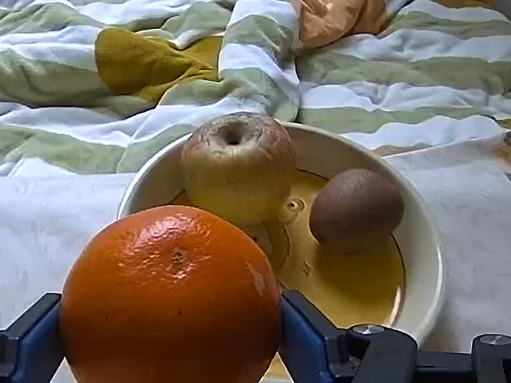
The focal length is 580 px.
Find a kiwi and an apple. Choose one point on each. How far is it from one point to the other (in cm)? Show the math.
Kiwi: pixel (357, 210), depth ≈ 33.6 cm
Apple: pixel (235, 166), depth ≈ 33.1 cm
Gap in the image plane ≈ 7.9 cm
Depth gap = 33.6 − 33.1 = 0.5 cm
Straight-line distance = √(gap in the image plane² + depth gap²) = √(7.9² + 0.5²) = 7.9 cm
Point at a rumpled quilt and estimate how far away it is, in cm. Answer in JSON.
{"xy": [17, 17], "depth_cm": 83.3}
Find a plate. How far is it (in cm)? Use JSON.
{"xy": [419, 290], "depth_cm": 32.2}
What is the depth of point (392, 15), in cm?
94.2
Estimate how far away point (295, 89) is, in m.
0.775
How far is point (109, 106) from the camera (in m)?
0.748
